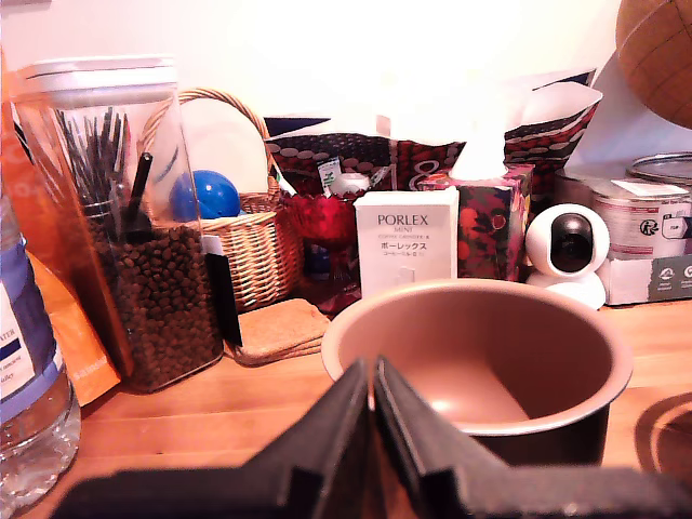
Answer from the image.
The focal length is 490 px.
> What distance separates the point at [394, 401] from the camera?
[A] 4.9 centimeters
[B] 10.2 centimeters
[B]
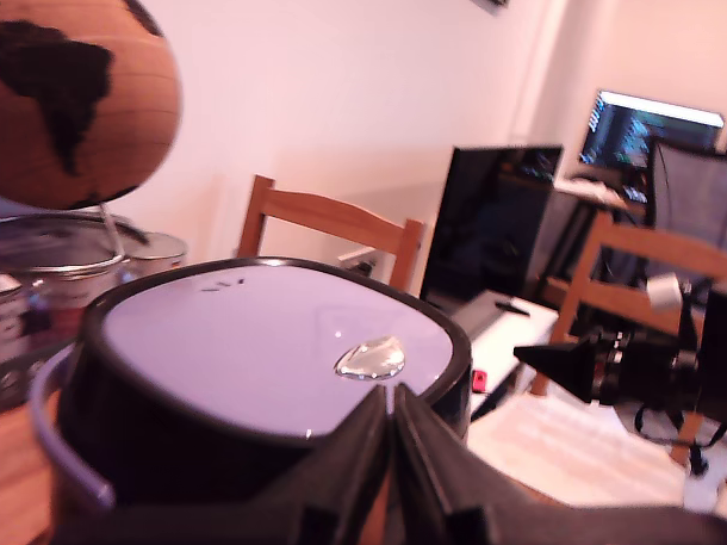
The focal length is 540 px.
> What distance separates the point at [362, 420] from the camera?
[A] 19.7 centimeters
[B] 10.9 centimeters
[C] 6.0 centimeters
[B]
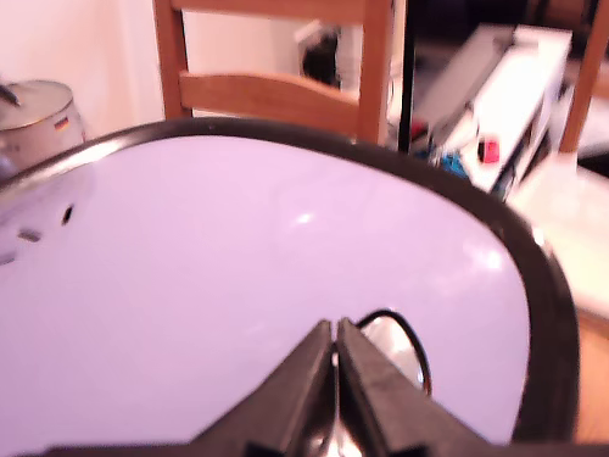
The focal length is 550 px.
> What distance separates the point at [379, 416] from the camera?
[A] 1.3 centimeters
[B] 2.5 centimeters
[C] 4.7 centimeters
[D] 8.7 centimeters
[D]
